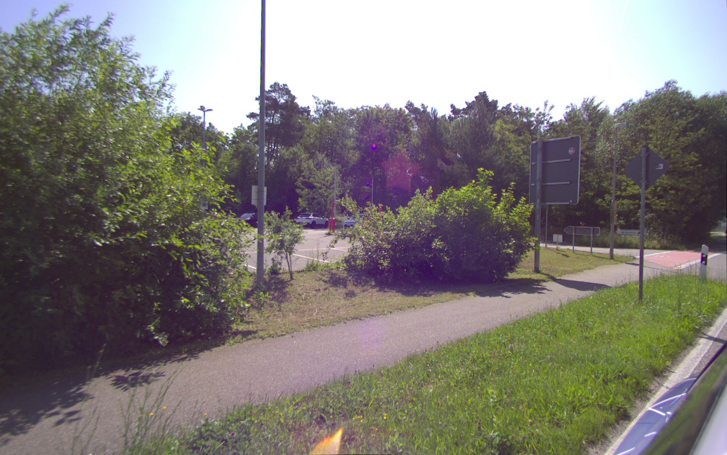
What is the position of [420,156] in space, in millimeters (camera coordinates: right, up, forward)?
(6615, 6776, 40010)

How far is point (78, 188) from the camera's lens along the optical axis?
4.58 m

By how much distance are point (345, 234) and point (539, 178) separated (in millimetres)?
7770

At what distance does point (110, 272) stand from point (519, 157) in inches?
1542

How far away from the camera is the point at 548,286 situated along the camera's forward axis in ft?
32.9

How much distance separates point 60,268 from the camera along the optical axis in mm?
4560

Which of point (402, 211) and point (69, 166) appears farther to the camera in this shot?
point (402, 211)

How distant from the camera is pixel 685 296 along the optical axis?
272 inches

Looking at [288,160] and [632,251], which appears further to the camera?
[288,160]

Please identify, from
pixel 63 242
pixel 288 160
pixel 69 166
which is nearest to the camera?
pixel 69 166

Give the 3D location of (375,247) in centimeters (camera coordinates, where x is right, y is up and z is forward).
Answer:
(50, -70, 1151)

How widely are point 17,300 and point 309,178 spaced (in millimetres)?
46132

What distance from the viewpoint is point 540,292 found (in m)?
9.11

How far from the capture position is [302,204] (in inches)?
1728

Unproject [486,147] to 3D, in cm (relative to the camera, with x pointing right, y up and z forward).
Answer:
(1203, 682, 3528)

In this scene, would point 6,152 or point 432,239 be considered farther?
point 432,239

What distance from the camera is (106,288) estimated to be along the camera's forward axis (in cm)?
488

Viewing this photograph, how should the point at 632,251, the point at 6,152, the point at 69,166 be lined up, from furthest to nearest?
the point at 632,251
the point at 6,152
the point at 69,166

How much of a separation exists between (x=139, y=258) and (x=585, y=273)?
13.0 m

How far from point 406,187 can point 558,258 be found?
23.5 m

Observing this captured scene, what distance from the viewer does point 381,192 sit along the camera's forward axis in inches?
1578

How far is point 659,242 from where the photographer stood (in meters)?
25.9

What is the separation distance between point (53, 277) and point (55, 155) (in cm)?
145
